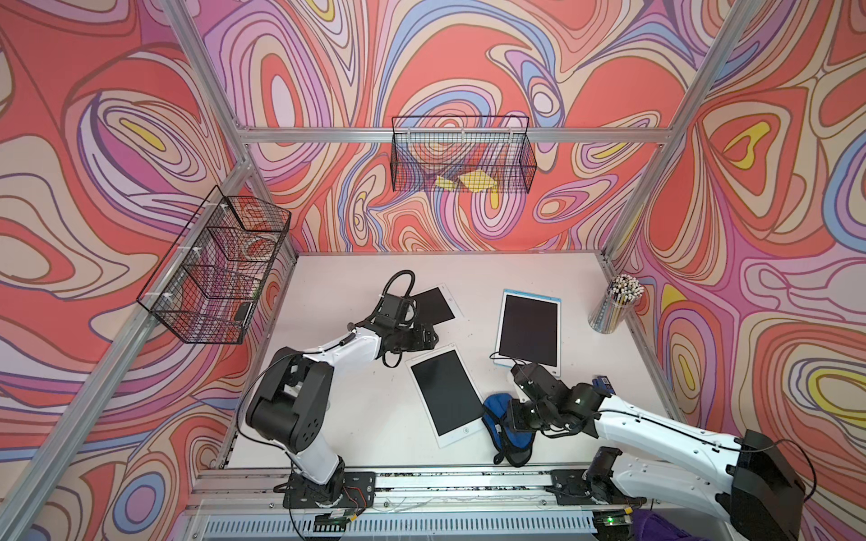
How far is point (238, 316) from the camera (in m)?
0.736
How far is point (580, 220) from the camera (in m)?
1.172
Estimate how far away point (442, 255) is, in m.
1.262
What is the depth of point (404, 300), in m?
0.765
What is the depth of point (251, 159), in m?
0.950
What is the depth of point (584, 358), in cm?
96.9
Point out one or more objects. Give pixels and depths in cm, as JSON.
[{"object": "yellow sticky notes", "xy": [475, 180], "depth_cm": 92.7}]
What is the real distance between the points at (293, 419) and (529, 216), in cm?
97.2
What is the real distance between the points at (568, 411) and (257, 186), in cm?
103.8
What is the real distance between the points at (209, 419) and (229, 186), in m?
0.594
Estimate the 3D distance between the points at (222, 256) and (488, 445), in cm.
80.5
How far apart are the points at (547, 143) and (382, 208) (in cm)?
55.3
